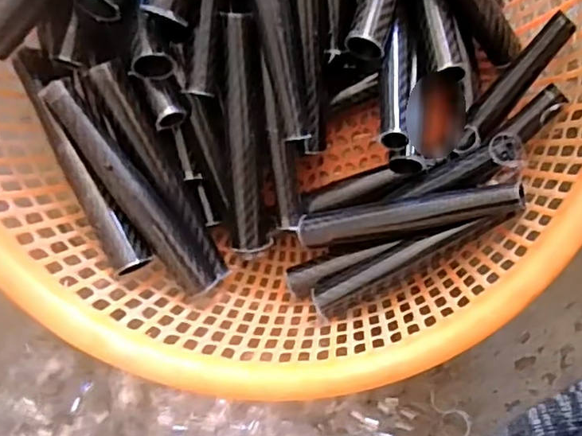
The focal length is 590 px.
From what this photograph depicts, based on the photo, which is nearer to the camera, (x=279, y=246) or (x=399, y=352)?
(x=399, y=352)

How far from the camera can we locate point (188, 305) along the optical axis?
40.7 centimetres

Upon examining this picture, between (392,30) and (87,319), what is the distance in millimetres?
254

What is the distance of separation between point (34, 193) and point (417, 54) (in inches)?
10.20

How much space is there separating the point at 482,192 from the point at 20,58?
0.984ft

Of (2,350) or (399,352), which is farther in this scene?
(2,350)

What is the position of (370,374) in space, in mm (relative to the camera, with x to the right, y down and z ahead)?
(47, 90, 327)

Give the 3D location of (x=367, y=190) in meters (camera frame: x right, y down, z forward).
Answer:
(0.055, -0.017, 0.404)

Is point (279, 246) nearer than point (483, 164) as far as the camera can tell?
No

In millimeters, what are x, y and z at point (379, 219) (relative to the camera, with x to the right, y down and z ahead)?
(60, 2, 383)

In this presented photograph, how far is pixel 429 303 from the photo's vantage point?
364 millimetres

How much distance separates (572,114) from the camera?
350mm

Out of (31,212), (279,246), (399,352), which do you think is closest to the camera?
(399,352)

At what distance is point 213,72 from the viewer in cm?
39.4

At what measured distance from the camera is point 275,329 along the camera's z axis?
389 millimetres

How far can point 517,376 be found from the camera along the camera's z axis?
0.437 meters

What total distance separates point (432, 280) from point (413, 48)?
157 mm

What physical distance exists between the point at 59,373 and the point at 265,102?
0.256 m

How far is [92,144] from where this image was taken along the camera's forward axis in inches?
15.27

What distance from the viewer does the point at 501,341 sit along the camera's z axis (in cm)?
43.7

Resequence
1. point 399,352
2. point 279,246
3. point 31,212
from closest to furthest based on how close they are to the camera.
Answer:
point 399,352 < point 31,212 < point 279,246

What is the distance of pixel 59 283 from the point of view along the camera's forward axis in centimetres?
36.5

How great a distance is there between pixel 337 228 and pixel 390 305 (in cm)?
6.3
